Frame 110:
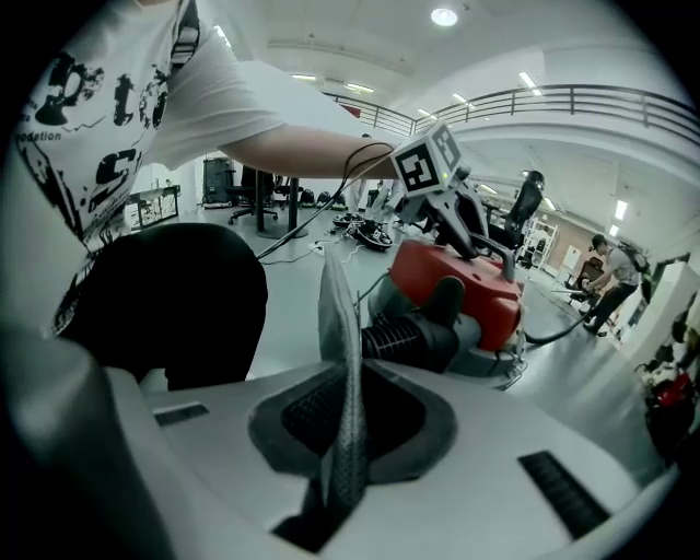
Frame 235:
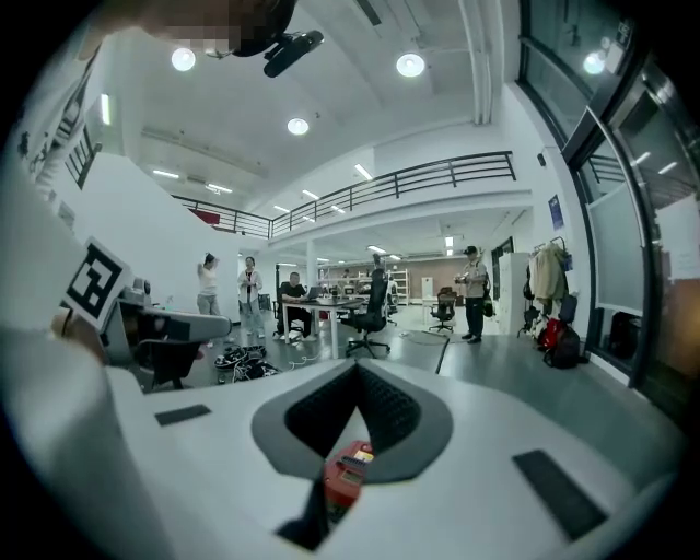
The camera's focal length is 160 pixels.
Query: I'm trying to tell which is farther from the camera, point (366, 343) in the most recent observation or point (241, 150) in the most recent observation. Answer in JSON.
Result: {"estimate": "point (241, 150) in the most recent observation"}
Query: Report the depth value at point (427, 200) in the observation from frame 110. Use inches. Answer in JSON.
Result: {"estimate_in": 8.0}
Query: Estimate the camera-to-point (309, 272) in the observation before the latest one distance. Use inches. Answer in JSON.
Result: {"estimate_in": 39.8}
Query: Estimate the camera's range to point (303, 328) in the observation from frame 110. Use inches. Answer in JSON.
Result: {"estimate_in": 24.9}
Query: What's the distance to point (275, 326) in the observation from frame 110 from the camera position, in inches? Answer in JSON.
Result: {"estimate_in": 24.2}
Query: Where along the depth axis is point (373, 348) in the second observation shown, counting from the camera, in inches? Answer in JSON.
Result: {"estimate_in": 99.1}
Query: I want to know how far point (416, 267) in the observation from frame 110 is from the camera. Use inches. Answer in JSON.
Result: {"estimate_in": 8.6}
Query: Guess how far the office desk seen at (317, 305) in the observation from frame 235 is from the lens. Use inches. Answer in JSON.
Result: {"estimate_in": 89.4}
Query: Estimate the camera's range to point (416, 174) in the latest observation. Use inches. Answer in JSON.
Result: {"estimate_in": 132.8}
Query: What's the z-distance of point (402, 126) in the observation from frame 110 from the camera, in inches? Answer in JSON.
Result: {"estimate_in": 187.7}
